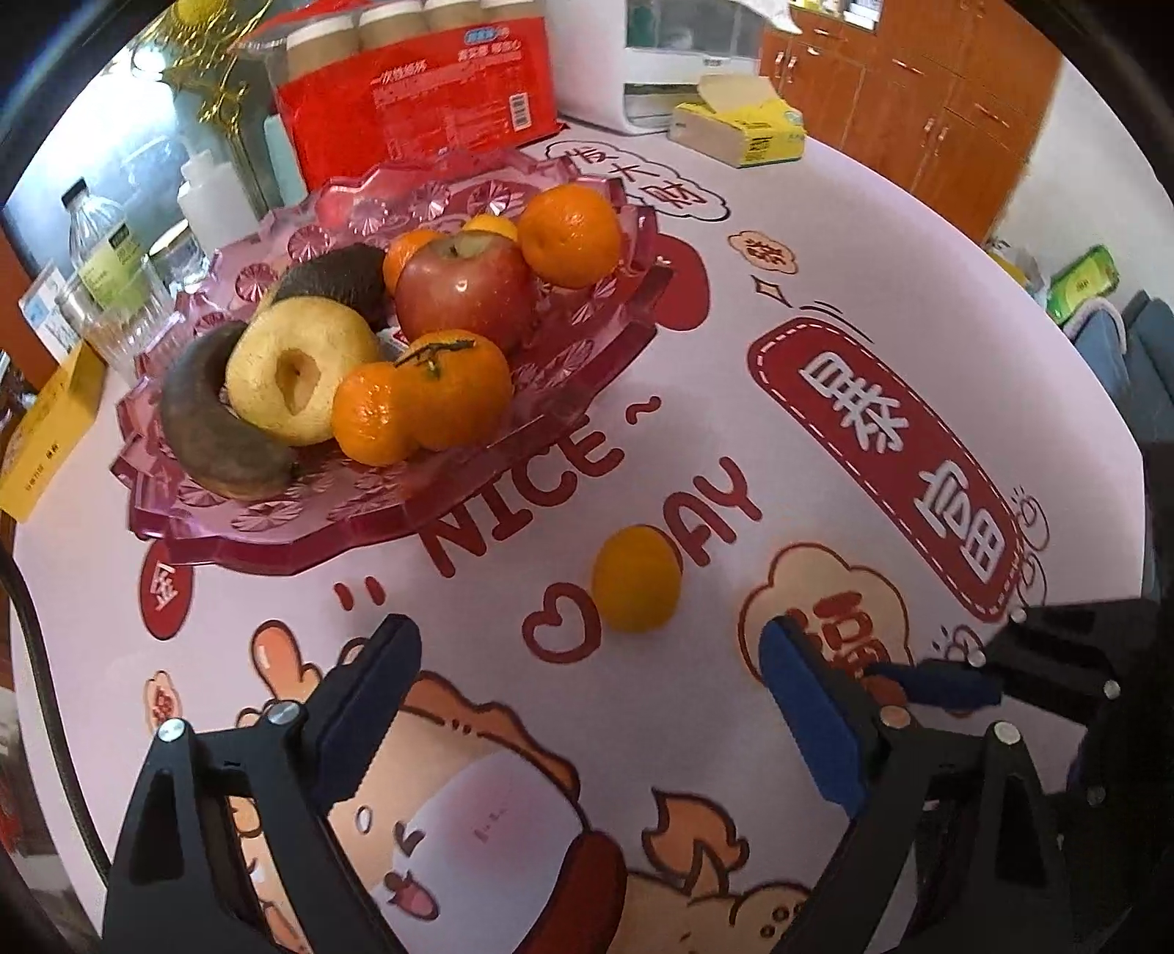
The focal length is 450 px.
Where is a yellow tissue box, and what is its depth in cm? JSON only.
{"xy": [742, 128], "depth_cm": 30.9}
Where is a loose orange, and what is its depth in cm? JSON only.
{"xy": [636, 579], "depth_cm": 14.3}
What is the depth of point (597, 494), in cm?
18.5
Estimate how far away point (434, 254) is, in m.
0.164
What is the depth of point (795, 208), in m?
0.315
